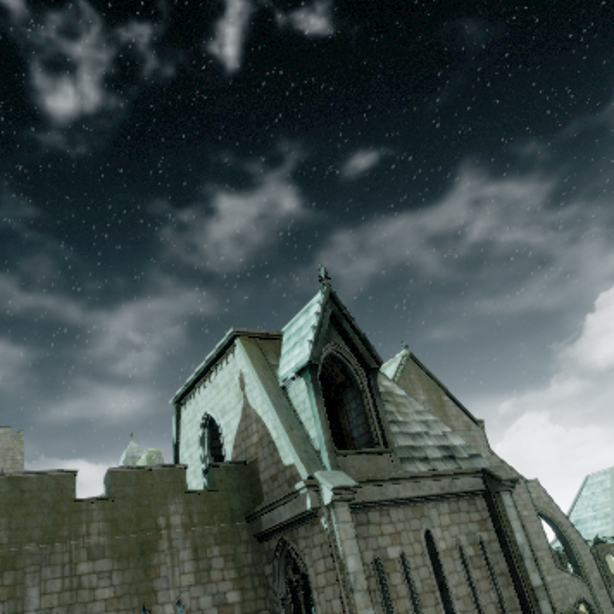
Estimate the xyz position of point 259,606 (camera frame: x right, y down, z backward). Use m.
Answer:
(-1.41, 8.93, -15.59)

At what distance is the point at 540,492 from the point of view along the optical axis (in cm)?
4331

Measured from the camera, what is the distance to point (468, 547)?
54.0ft

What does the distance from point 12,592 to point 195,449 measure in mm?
9223

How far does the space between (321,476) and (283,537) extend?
268 centimetres

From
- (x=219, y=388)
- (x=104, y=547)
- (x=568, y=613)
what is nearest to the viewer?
(x=104, y=547)

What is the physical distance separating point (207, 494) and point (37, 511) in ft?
15.9

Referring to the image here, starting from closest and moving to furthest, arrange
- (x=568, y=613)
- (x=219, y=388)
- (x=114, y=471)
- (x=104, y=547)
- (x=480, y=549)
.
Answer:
(x=104, y=547) < (x=114, y=471) < (x=480, y=549) < (x=219, y=388) < (x=568, y=613)

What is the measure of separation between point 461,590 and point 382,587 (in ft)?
9.06

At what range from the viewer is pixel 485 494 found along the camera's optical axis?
17.9m

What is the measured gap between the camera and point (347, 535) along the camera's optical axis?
13885 millimetres

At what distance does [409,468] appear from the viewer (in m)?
16.7

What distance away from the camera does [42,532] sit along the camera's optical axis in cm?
1374

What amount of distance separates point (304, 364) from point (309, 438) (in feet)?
7.21

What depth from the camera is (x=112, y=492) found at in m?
15.2

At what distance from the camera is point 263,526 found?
1611 centimetres

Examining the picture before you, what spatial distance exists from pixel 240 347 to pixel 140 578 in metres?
7.75

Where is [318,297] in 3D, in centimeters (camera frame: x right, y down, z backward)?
(35, -16, -1857)

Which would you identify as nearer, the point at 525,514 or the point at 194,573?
the point at 194,573

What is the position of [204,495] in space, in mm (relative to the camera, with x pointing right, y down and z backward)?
(-3181, 5941, -16516)

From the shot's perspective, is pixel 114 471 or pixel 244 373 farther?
pixel 244 373

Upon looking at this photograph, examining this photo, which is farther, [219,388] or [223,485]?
[219,388]

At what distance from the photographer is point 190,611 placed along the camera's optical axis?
1455cm
